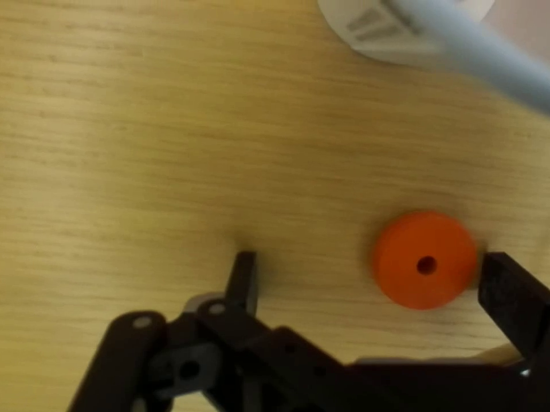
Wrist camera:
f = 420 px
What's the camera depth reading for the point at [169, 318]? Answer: Approximately 162 mm
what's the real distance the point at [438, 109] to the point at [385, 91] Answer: Approximately 19 mm
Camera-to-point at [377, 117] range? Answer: Approximately 143 mm
